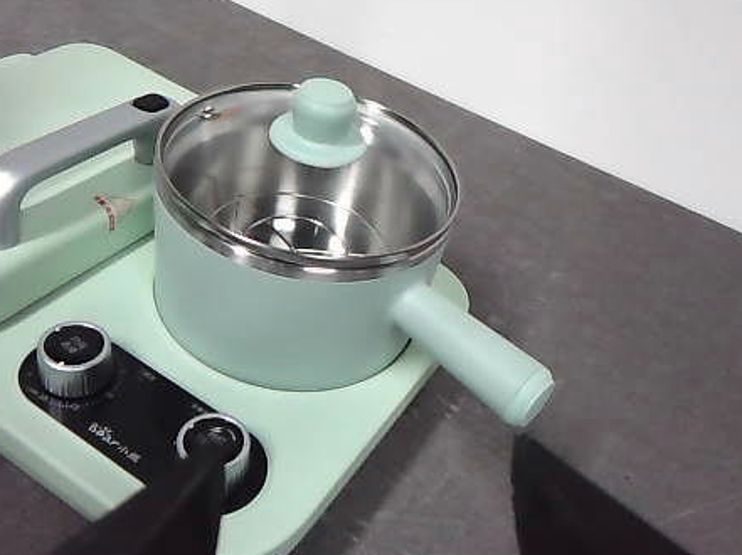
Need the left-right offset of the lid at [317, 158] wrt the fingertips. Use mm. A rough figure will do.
It's 24mm to the left.
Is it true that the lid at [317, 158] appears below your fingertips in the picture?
No.
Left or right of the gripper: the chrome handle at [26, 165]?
Left.
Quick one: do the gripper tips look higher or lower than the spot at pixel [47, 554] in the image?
In the image, the gripper tips appear higher than the spot at pixel [47, 554].
